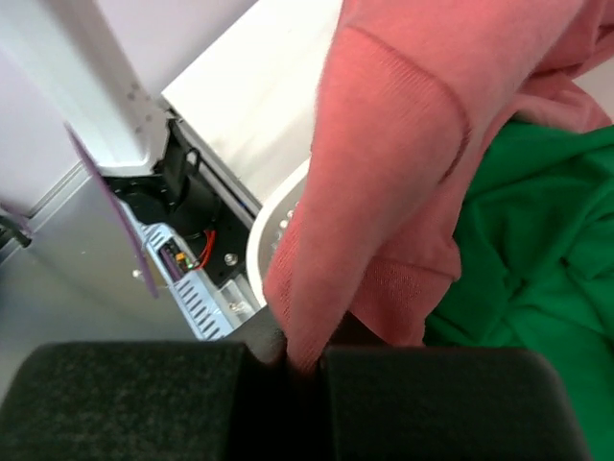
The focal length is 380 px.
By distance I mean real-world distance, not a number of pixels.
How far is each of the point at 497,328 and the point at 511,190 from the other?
0.073m

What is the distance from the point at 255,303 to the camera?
392 mm

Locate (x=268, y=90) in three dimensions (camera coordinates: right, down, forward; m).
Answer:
(-0.061, -0.202, 0.533)

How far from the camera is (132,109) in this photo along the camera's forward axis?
28.4 cm

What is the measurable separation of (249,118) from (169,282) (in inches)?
9.70

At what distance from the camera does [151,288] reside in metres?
0.458

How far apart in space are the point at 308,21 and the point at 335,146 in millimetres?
563

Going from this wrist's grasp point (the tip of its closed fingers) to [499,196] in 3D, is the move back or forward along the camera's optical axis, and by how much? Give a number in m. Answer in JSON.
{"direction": "forward", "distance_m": 0.030}

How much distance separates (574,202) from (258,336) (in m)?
0.157

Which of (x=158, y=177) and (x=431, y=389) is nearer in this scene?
(x=431, y=389)

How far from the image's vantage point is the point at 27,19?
21.3 centimetres

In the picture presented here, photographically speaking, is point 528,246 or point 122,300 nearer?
point 528,246

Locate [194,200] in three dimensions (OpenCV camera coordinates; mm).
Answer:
(-128, -36, 410)

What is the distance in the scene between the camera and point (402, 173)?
8.8 centimetres

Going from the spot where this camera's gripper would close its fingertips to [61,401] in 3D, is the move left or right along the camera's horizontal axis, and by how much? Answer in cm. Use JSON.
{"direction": "left", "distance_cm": 2.0}

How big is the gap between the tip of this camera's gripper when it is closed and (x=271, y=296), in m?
0.056

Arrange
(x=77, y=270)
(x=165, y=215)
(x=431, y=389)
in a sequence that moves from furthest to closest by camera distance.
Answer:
(x=77, y=270)
(x=165, y=215)
(x=431, y=389)

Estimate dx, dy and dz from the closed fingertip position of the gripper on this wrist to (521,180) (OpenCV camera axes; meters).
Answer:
(0.103, -0.042, 0.030)

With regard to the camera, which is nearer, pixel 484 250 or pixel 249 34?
pixel 484 250

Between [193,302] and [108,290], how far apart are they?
0.466 feet

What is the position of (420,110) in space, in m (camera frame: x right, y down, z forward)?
(0.025, -0.028, 0.086)

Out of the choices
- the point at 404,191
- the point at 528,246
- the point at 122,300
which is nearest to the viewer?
the point at 404,191

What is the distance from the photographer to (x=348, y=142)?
8.7cm

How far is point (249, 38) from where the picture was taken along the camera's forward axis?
60.5 centimetres

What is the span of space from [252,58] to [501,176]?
50.4cm

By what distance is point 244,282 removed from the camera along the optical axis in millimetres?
407

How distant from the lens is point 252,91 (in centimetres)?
54.6
